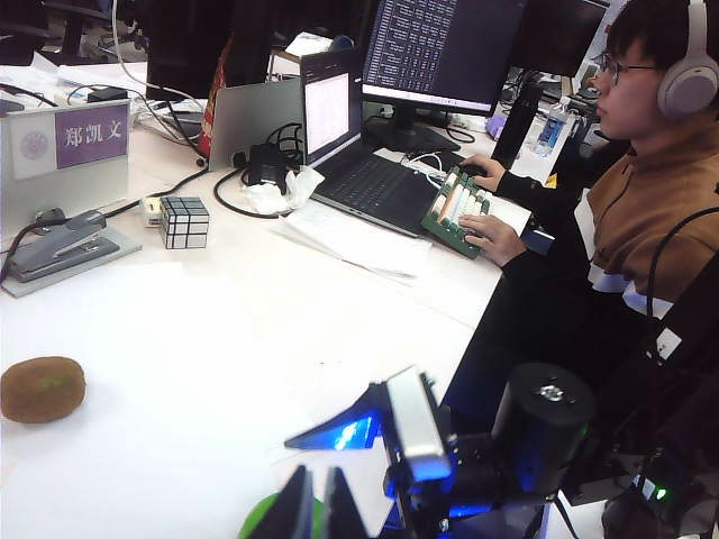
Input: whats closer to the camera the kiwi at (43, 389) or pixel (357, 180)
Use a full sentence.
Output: When the kiwi at (43, 389) and pixel (357, 180) are compared by distance to the camera, the closer is the kiwi at (43, 389).
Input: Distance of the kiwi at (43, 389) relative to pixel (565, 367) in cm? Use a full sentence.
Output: distance from pixel (565, 367) to the kiwi at (43, 389) is roughly 89.7 cm
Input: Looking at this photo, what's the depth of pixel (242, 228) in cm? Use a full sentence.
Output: As far as I can tell, pixel (242, 228) is 87.0 cm from the camera.
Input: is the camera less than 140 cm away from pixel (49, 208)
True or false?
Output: True
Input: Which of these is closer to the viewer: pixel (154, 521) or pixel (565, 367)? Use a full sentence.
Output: Measured from the camera, the closer of pixel (154, 521) and pixel (565, 367) is pixel (154, 521).
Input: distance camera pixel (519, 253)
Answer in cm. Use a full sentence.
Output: Pixel (519, 253) appears at a camera distance of 100.5 cm.
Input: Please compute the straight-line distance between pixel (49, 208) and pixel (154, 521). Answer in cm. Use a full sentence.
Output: The Euclidean distance from pixel (49, 208) to pixel (154, 521) measures 49.7 cm.
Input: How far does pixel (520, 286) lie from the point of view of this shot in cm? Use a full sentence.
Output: The estimated depth of pixel (520, 286) from the camera is 100.9 cm.
